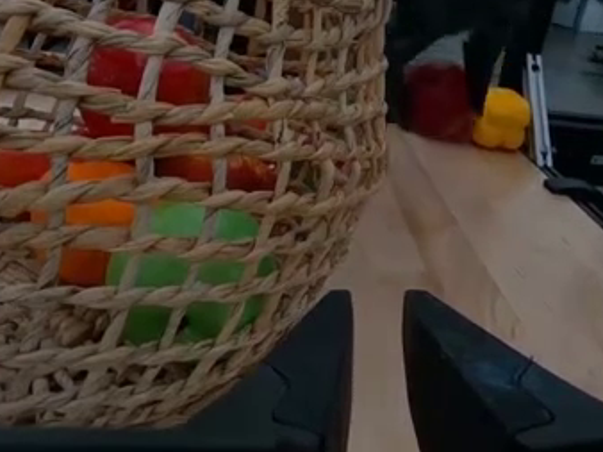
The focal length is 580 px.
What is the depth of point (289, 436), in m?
0.06
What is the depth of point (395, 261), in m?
0.42
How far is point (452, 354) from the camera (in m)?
0.08
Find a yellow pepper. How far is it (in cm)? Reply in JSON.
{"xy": [498, 129], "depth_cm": 69.7}
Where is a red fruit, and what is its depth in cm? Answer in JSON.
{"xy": [118, 65], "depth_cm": 19.6}
